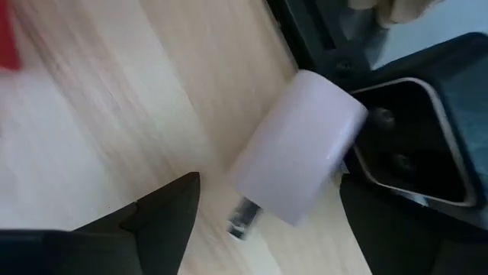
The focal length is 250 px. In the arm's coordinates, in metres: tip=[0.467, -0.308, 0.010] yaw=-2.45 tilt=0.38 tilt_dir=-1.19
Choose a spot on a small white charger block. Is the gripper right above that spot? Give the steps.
Small white charger block: at (288, 160)
Where the gripper would land: (269, 183)
Offset right in the image: about 0.003 m
Offset up in the image: about 0.010 m
Image right, in the arm's axes = (cos(yaw), sin(yaw)) = (cos(-2.45), sin(-2.45)) = (-0.770, -0.638)
Image up, in the arm's axes = (-sin(yaw), cos(yaw)) = (0.638, -0.770)
Move = offset right * image right + offset up * image up = 0.003 * (-0.770, -0.638) + 0.010 * (0.638, -0.770) = (0.004, -0.010) m
Target = tip + move = (0.467, -0.308) + (0.004, -0.010) = (0.471, -0.318) m
Length of the move = sqrt(0.004^2 + (-0.010)^2) = 0.011 m
Lined up (within 0.02 m)? 0.011 < 0.02, so yes
